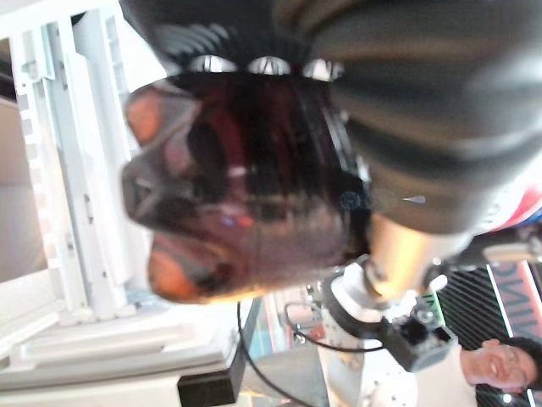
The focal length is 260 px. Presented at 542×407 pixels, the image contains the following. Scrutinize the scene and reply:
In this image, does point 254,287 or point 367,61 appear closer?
point 367,61

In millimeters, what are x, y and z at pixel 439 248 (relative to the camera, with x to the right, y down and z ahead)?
(56, 10, 90)

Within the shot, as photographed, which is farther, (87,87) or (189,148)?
(87,87)

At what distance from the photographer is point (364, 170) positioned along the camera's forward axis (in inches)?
3.61

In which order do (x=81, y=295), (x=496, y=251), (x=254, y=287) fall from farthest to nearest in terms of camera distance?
(x=81, y=295) > (x=496, y=251) > (x=254, y=287)

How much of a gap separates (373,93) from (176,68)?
6.2 cm

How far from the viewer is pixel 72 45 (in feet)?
0.954

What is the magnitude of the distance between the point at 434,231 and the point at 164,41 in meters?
0.098

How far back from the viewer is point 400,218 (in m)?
0.087

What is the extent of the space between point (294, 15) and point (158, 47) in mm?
42

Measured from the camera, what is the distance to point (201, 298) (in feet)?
0.342

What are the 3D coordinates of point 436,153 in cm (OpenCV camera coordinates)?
(3.6, -1.5, 6.0)

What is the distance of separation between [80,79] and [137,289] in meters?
0.237

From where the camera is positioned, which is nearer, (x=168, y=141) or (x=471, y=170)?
(x=471, y=170)

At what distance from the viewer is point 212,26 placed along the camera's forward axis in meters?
0.071

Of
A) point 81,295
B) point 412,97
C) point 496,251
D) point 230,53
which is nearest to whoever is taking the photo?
point 412,97

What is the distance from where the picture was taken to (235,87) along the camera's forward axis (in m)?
0.094

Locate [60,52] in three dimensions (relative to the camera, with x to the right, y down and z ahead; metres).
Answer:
(-0.233, -0.179, 0.288)

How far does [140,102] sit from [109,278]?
247 millimetres

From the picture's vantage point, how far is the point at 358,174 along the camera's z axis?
10.8 cm

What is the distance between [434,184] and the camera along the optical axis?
0.066 m

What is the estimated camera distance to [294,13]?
0.061 metres

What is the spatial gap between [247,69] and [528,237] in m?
0.237
